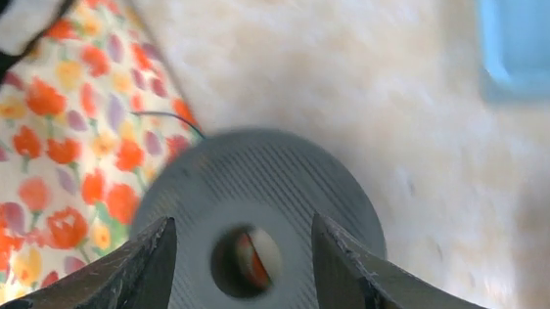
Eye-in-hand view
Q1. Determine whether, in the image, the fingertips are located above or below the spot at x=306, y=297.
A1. above

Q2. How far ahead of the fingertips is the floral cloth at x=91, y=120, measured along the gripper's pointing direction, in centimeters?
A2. 23.8

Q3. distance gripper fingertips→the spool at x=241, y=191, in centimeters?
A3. 16.5

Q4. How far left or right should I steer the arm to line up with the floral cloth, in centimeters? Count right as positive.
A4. -16.5

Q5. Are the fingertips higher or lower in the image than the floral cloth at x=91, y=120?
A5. lower

